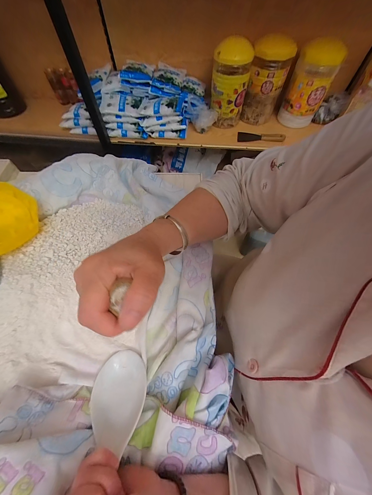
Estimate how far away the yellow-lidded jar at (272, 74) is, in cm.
72.7
